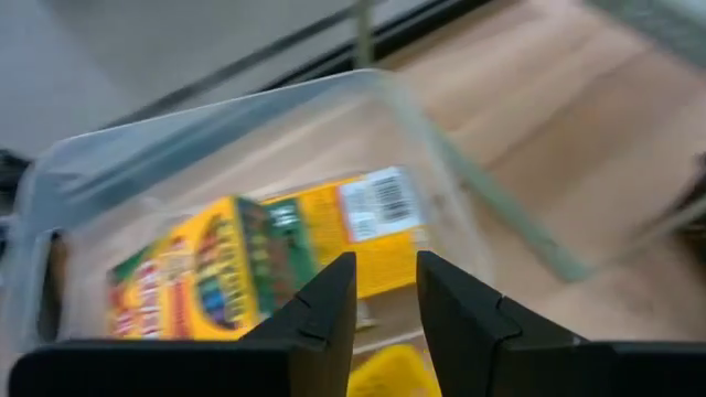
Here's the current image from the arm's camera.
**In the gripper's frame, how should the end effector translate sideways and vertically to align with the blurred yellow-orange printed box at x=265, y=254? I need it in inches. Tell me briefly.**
The gripper should go 2.2 inches left and 1.2 inches down.

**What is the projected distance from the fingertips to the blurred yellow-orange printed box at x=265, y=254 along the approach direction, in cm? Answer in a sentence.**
The fingertips would draw even with the blurred yellow-orange printed box at x=265, y=254 after a forward move of 6.1 centimeters.

